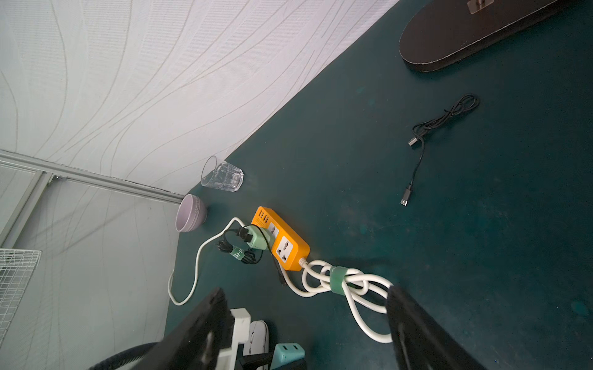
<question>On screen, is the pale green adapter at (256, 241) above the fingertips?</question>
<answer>yes</answer>
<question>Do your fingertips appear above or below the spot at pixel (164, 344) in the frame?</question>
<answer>above</answer>
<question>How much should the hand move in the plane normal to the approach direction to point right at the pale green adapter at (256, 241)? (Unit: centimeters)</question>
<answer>8.6 centimeters left / 17.0 centimeters down</answer>
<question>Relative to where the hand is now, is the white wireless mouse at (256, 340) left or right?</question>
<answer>left</answer>
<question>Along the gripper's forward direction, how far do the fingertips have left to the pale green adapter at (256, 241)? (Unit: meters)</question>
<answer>0.224 meters</answer>
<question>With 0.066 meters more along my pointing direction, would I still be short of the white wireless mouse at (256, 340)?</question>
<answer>yes</answer>
